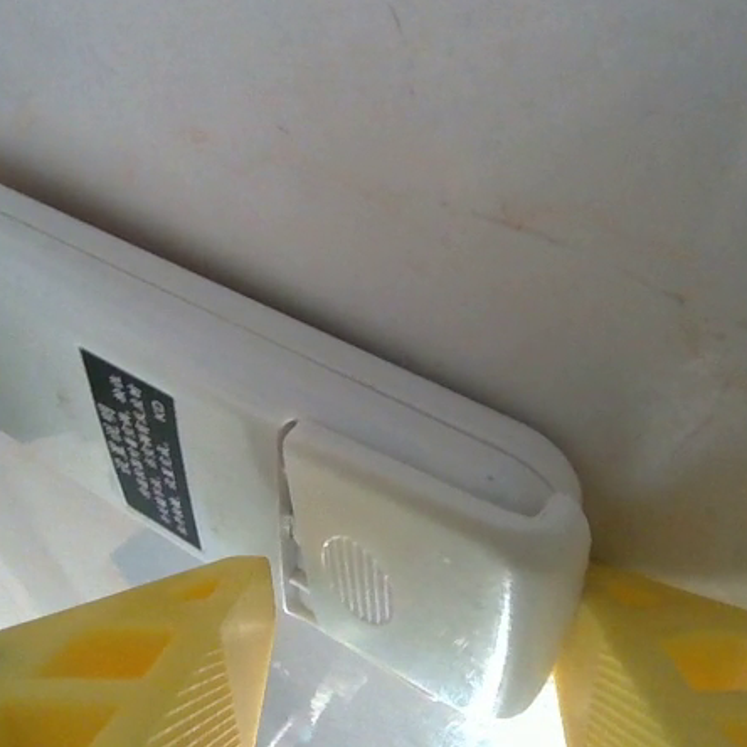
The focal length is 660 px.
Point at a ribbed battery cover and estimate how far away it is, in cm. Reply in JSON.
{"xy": [423, 572], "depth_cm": 7.7}
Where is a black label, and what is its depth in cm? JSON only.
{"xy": [137, 446], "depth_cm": 9.9}
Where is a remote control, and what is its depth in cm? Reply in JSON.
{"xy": [206, 370], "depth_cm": 8.1}
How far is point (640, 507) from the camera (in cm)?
7.7
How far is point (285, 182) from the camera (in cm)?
8.1
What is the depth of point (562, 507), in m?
0.071
